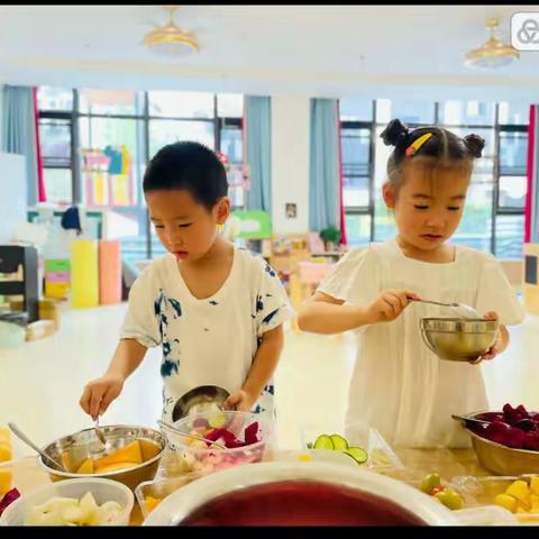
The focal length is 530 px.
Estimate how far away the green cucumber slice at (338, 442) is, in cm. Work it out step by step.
Edges: (330, 435), (347, 449)
Actual span ~ 2.9 cm
Apparent span = sqrt((347 - 330)**2 + (449 - 435)**2) = 22 px
Depth = focal length * actual span / apparent span = 530 * 2.9 / 22 = 69.9 cm
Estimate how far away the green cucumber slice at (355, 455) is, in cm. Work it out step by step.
Edges: (347, 447), (367, 462)
Actual span ~ 3.1 cm
Apparent span = sqrt((367 - 347)**2 + (462 - 447)**2) = 25 px
Depth = focal length * actual span / apparent span = 530 * 3.1 / 25 = 65.7 cm
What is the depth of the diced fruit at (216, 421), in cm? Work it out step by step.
Edges: (208, 420), (227, 420)
Actual span ~ 2.5 cm
Apparent span = 227 - 208 = 19 px
Depth = focal length * actual span / apparent span = 530 * 2.5 / 19 = 69.7 cm
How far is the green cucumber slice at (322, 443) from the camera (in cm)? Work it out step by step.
Edges: (313, 445), (334, 445)
Actual span ~ 2.8 cm
Apparent span = 334 - 313 = 21 px
Depth = focal length * actual span / apparent span = 530 * 2.8 / 21 = 70.7 cm
